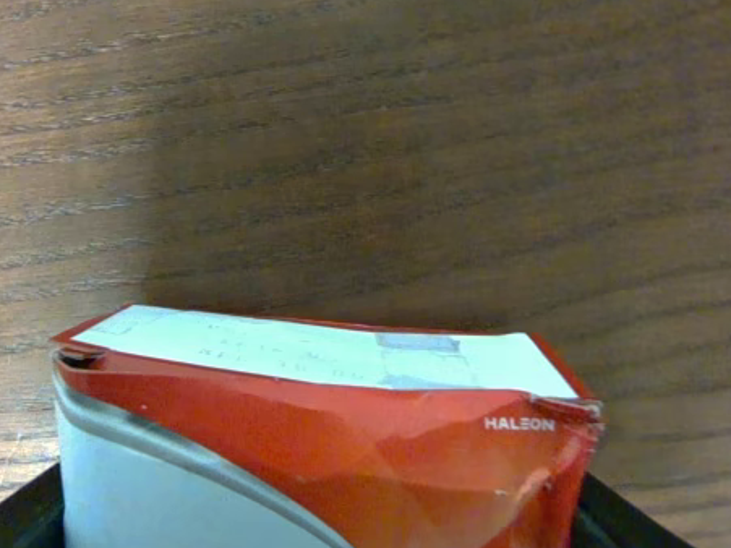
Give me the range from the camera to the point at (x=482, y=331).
The point at (x=482, y=331) sits about 3.9 inches away.

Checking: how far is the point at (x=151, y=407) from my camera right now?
The camera is 2.4 inches from the point at (x=151, y=407).

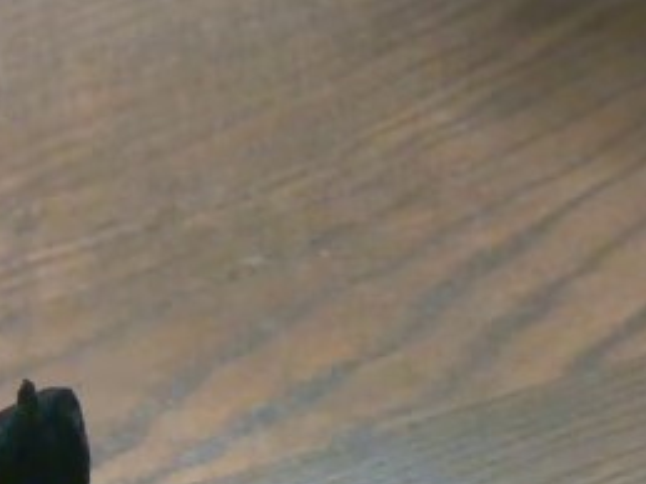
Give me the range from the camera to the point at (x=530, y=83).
The point at (x=530, y=83) sits about 10.7 inches away.

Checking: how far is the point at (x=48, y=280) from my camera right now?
The camera is 12.1 inches from the point at (x=48, y=280).

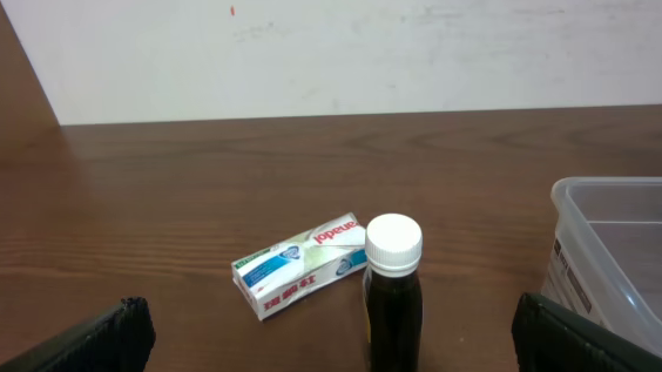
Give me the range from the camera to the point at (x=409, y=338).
The point at (x=409, y=338) sits about 8.7 inches away.

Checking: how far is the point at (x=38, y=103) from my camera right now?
The camera is 25.2 inches from the point at (x=38, y=103).

